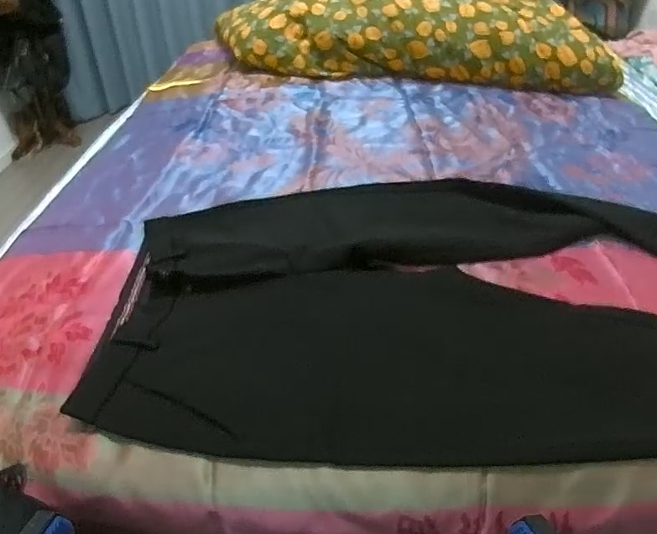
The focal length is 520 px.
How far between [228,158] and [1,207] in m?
1.617

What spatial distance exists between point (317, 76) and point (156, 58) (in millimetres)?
1681

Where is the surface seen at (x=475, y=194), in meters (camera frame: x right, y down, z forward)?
(0.199, -0.103, 0.680)

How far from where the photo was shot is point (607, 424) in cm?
35.6

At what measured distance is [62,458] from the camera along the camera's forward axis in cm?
35.8

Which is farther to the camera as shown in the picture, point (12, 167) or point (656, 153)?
point (12, 167)

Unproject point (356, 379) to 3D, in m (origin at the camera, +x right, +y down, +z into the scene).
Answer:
(0.022, 0.088, 0.402)

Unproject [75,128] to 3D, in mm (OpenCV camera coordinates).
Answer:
(-1361, -818, 2546)

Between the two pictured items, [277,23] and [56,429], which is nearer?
[56,429]

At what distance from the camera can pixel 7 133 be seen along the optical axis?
2292mm

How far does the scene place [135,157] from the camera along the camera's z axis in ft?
2.860

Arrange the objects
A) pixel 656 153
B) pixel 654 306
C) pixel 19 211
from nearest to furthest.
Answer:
1. pixel 654 306
2. pixel 656 153
3. pixel 19 211

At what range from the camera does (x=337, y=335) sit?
0.442m

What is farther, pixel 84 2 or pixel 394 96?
pixel 84 2

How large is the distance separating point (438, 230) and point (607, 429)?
0.303 meters

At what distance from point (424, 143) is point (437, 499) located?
2.081ft

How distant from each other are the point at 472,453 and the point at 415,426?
4.8 centimetres

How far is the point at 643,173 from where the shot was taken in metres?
0.794

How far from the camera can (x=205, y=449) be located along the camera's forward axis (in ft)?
1.173

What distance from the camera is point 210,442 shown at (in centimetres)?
36.2

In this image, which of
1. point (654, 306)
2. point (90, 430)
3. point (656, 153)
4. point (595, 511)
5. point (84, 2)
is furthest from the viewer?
point (84, 2)

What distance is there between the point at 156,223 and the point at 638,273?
1.992ft

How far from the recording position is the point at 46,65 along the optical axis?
6.824 feet
